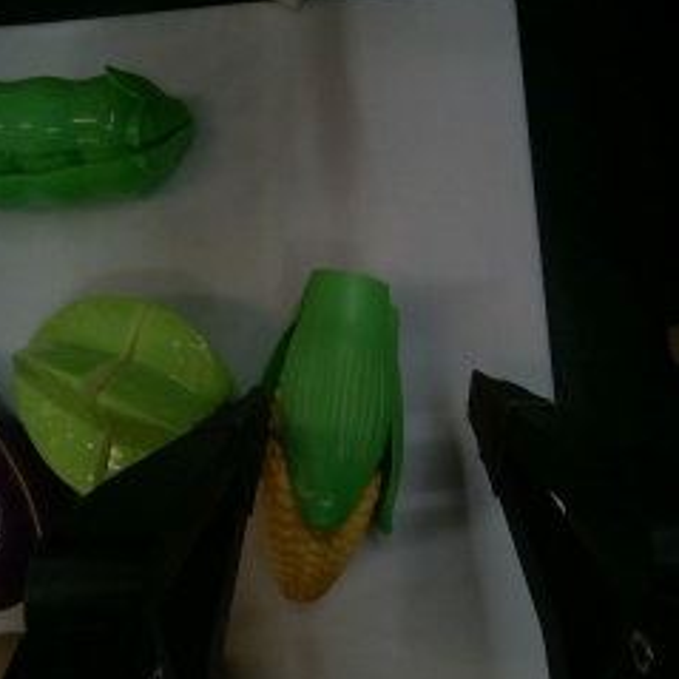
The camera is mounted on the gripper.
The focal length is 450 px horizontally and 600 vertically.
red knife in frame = nope
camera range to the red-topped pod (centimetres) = not visible
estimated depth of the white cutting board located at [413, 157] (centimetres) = 16.0
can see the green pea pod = yep
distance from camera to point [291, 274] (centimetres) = 15.4
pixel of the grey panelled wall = not in view
